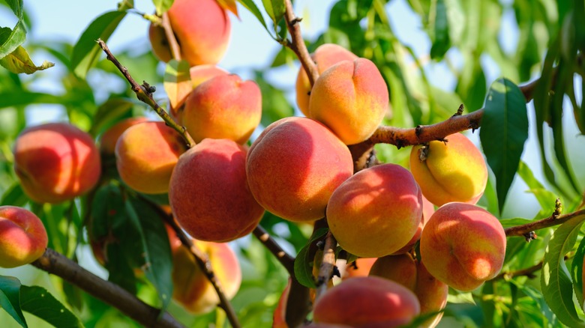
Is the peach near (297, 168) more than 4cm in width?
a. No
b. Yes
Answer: b. Yes
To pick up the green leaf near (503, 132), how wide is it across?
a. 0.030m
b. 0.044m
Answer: a. 0.030m
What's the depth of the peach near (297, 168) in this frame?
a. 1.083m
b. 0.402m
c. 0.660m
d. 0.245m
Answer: c. 0.660m
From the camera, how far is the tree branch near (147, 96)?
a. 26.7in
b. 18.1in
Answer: a. 26.7in
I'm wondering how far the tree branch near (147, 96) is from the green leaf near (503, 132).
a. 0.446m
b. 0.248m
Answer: b. 0.248m
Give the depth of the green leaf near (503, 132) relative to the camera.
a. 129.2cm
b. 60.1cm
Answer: b. 60.1cm
